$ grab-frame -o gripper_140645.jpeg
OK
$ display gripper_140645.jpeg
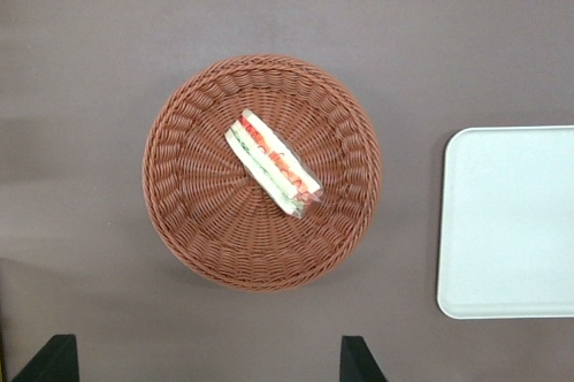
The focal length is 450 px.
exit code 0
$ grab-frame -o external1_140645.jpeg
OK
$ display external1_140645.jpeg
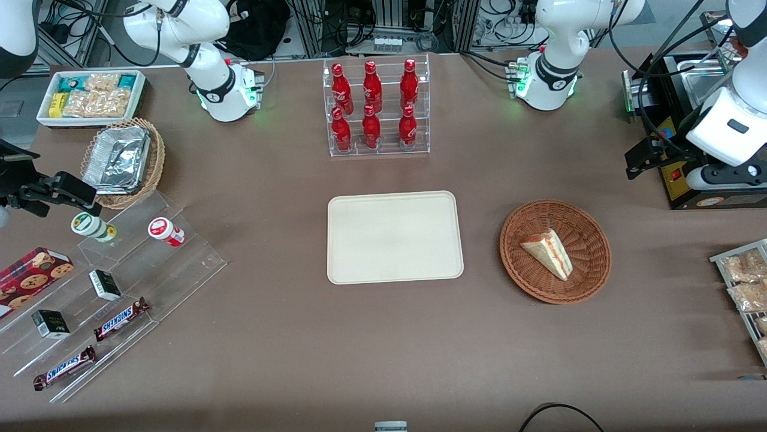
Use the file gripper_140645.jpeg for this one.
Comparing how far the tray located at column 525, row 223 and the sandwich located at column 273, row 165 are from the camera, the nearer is the sandwich.
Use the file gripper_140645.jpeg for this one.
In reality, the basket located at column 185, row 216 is 11.4 in wide.
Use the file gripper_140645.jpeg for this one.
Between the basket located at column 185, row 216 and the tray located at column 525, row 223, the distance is 18.1 in.
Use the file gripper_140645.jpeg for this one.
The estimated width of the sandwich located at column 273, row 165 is 2.0 in.
